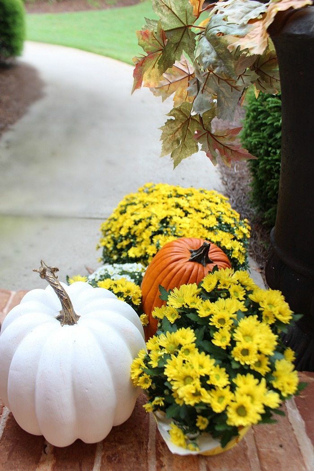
1. Give the depth of the potted mum near (216, 361) relative to the camera.
[A] 107.9 centimeters [B] 318.3 centimeters [C] 154.8 centimeters [D] 222.0 centimeters
[A]
2. Give the depth of the flower pot relative to the camera.
[A] 75.4 centimeters [B] 108.4 centimeters
[B]
3. Give the depth of the pumpkin stem near (60, 294) relative to the camera.
[A] 117.9 centimeters [B] 1150.4 centimeters [C] 251.9 centimeters [D] 538.4 centimeters
[A]
4. Give the depth of the artificial maple leaf near (152, 56) relative to the camera.
[A] 225.2 centimeters [B] 119.5 centimeters
[B]
